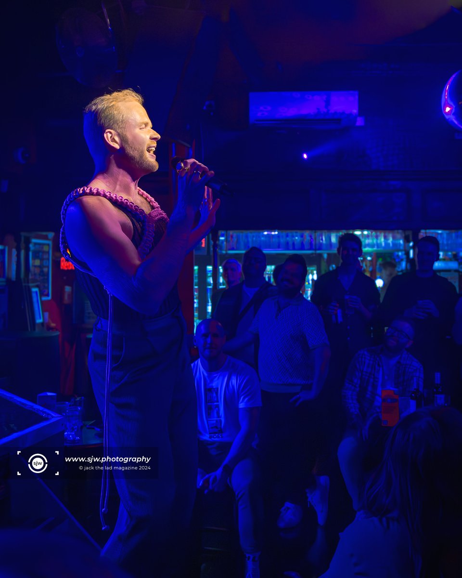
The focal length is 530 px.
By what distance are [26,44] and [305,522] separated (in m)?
3.81

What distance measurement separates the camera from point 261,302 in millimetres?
3674

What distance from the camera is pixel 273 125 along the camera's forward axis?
5000 millimetres

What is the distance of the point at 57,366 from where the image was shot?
176 inches

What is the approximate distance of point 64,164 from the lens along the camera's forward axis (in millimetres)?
5172

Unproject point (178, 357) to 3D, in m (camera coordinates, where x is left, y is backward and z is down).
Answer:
(0.11, -1.16, 0.15)

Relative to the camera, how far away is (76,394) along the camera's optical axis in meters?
4.68

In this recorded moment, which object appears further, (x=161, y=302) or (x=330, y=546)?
(x=330, y=546)

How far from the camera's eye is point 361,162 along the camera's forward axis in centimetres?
514

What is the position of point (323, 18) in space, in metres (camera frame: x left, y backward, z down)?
(-0.70, -4.02, -2.04)

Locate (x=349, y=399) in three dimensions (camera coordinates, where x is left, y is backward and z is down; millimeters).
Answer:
(-699, -3150, 653)

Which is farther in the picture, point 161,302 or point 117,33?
point 117,33

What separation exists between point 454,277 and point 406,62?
2187mm

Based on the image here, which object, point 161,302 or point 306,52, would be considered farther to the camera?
point 306,52

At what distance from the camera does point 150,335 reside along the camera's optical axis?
1116mm

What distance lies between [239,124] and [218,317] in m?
1.93

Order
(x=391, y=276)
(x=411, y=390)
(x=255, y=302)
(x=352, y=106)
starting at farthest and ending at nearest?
1. (x=391, y=276)
2. (x=352, y=106)
3. (x=255, y=302)
4. (x=411, y=390)

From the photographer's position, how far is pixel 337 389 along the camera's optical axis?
3803 millimetres

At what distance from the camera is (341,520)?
102 inches

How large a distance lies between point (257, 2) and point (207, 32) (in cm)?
84

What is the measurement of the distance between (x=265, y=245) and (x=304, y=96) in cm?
159

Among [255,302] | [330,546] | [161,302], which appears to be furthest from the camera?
[255,302]

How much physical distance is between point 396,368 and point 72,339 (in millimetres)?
3899
